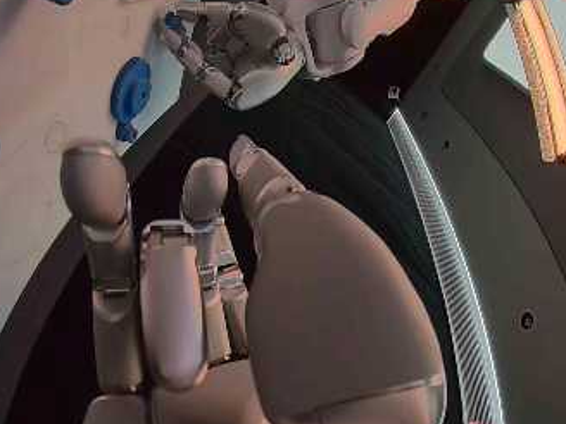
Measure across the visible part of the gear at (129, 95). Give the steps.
True span ≈ 5.9 cm
Opposite edges: (121, 123), (141, 60)
Span in pixels = sqrt((141 - 121)^2 + (123 - 60)^2) = 66 px
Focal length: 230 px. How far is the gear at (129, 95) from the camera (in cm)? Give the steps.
Distance from the camera = focal length * true span / span in pixels = 230 * 5.9 / 66 = 20.6 cm
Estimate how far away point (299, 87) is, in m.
1.78
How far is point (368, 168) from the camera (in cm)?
176.1
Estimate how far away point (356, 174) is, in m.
1.57
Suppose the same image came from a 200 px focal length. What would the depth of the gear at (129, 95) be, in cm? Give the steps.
Distance from the camera = focal length * true span / span in pixels = 200 * 5.9 / 66 = 17.9 cm
